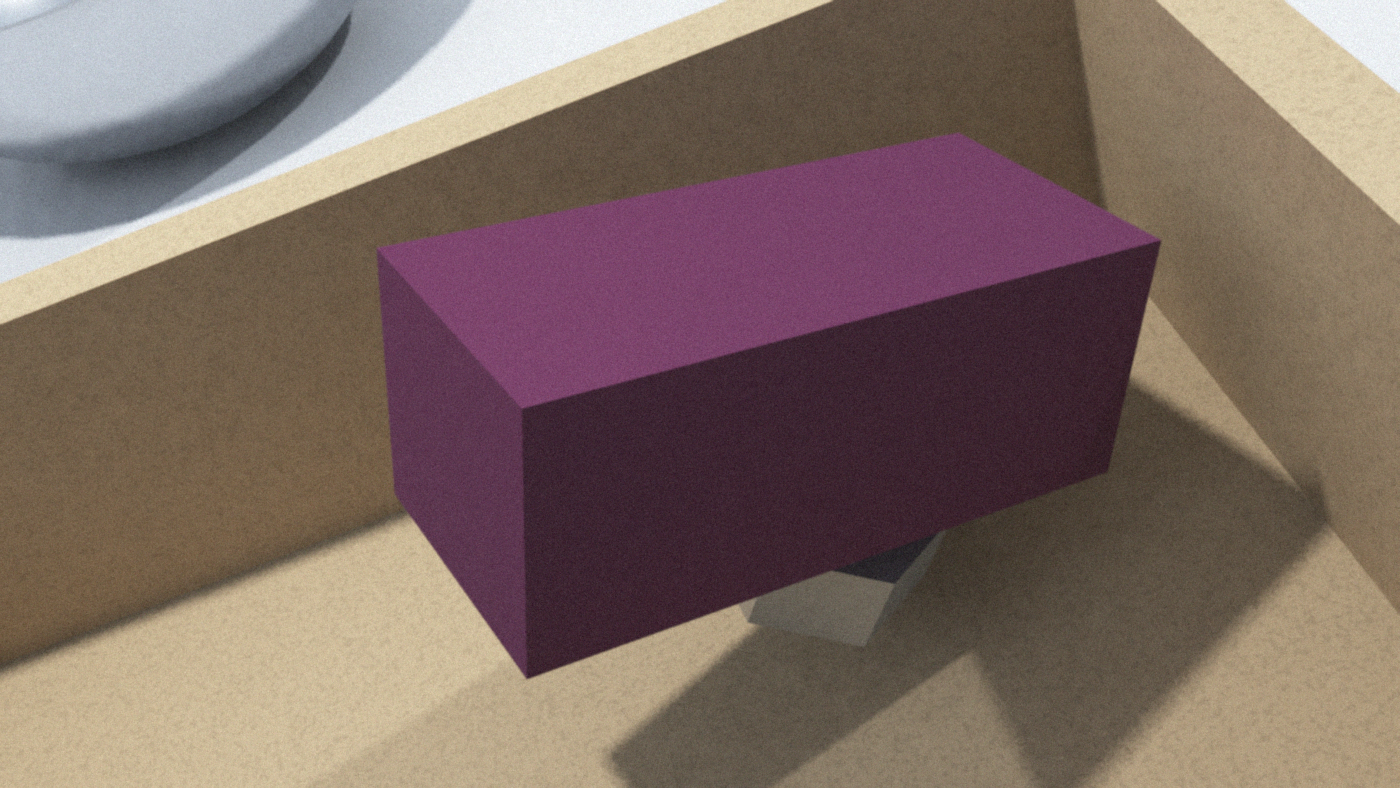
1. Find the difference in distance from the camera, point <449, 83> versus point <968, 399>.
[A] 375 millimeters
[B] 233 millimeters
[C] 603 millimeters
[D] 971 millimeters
B
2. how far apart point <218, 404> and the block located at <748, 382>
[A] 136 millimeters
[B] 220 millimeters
A
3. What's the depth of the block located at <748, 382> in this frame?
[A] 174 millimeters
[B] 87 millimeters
A
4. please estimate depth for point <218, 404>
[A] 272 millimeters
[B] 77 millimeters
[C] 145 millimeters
A
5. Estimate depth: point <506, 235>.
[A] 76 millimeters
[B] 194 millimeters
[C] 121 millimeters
B
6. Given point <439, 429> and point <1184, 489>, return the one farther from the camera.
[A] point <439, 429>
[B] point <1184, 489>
B
